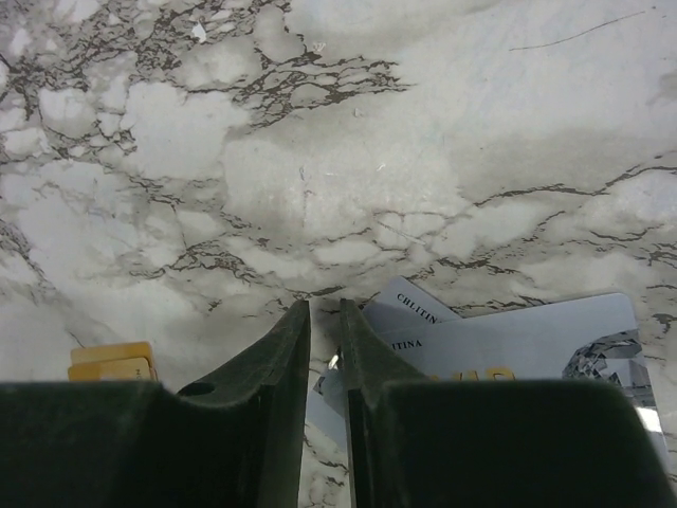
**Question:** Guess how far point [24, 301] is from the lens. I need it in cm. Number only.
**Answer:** 21.9

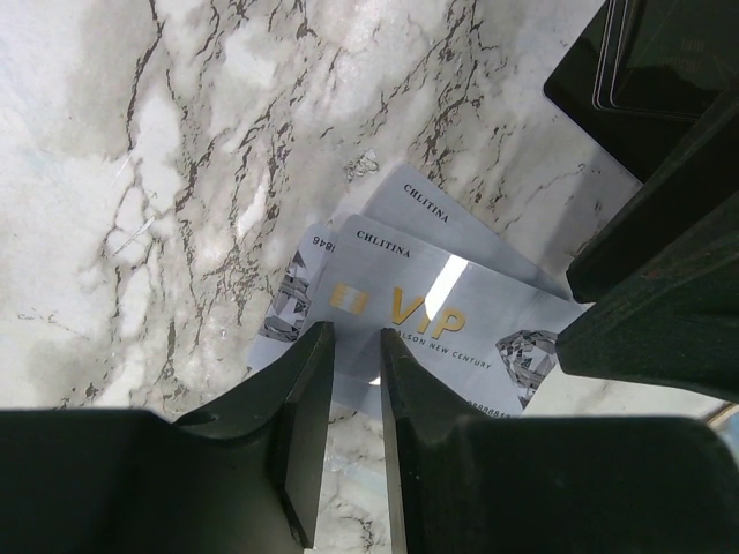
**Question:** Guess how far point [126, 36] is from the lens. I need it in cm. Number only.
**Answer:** 12.8

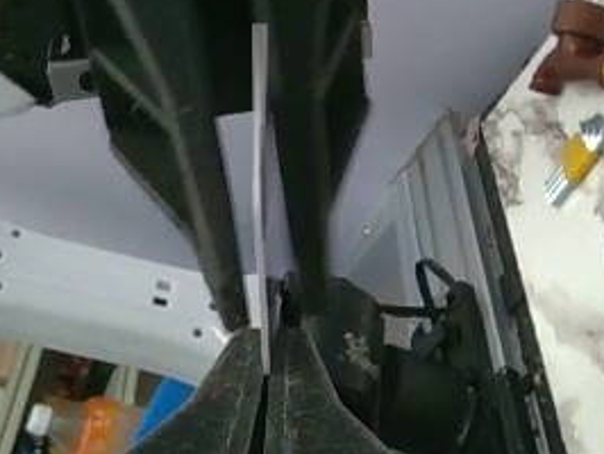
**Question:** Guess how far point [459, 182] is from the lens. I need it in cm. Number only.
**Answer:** 70.1

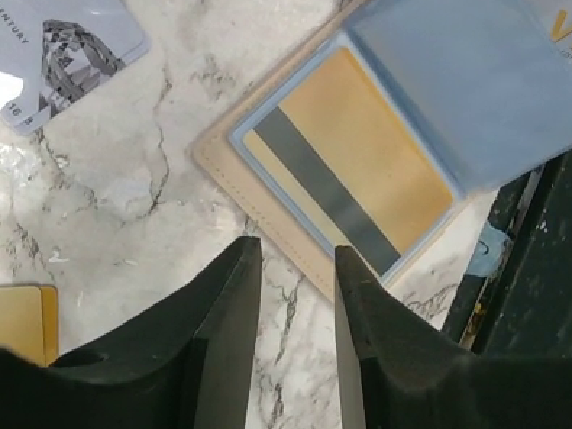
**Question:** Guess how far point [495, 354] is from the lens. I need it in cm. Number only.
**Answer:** 29.0

